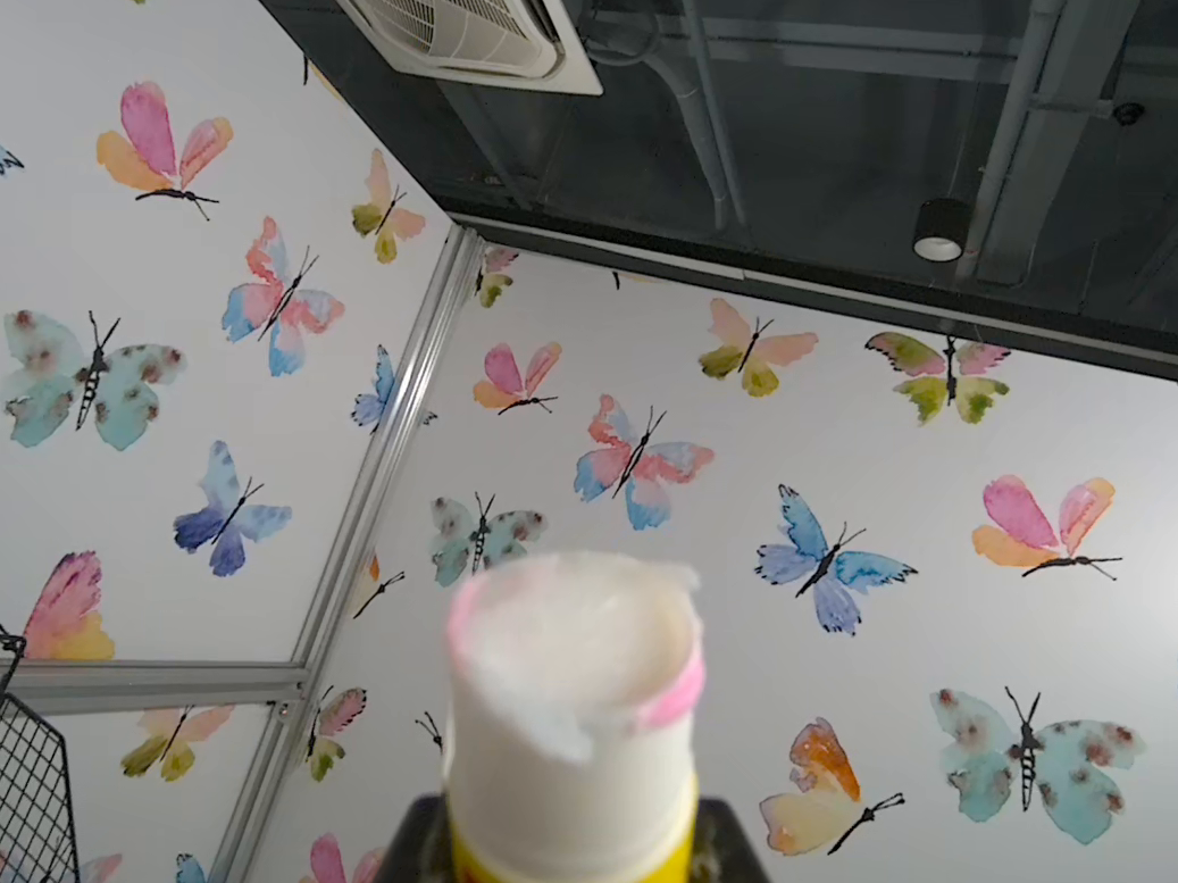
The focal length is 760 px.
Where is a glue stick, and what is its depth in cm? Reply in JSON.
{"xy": [549, 744], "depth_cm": 6.4}
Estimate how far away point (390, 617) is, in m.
0.90
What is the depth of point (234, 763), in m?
0.86
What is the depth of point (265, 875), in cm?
87.6
